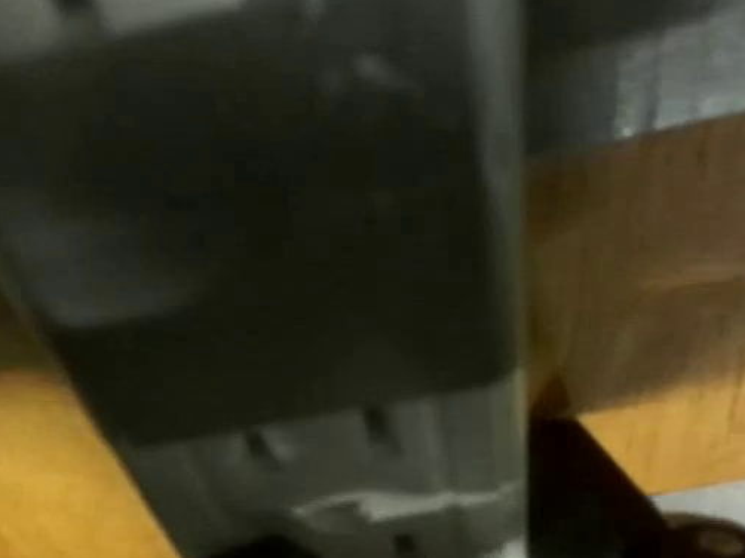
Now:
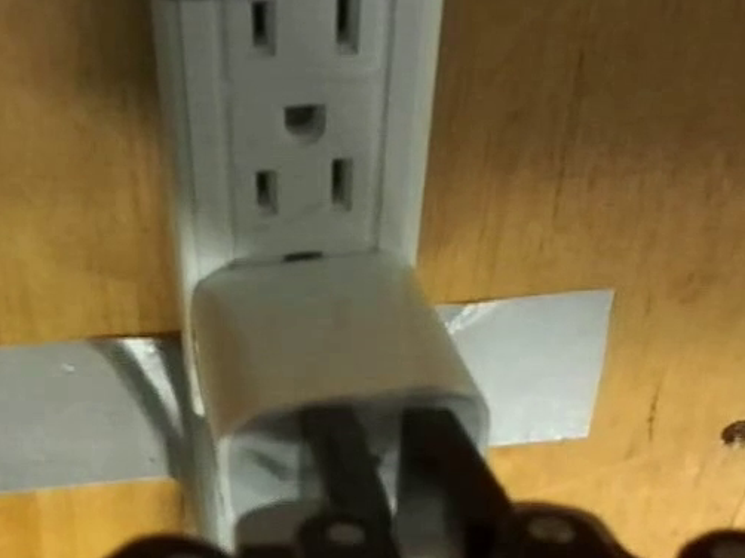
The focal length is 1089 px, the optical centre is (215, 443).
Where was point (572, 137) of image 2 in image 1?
out of view
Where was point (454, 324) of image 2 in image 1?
hidden
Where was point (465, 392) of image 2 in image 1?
moved
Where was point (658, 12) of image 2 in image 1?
out of view
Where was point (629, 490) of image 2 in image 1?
out of view
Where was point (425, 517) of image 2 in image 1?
on the gripper
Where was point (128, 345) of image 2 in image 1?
out of view
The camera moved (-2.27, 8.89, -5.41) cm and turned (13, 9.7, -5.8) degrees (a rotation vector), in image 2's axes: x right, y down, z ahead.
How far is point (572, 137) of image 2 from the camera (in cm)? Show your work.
In image 1: out of view, so can't triangulate
Depth ~ 21.5 cm
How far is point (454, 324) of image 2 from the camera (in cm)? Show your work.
In image 1: hidden, so can't triangulate
Depth ~ 24.6 cm
